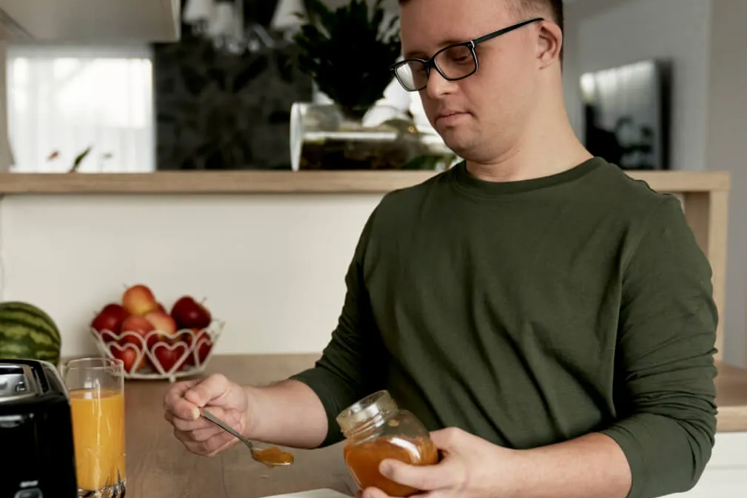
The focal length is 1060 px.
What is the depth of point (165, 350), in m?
1.940
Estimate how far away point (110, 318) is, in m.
1.983
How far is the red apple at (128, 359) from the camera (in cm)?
193.9
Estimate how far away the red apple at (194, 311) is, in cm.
201.4
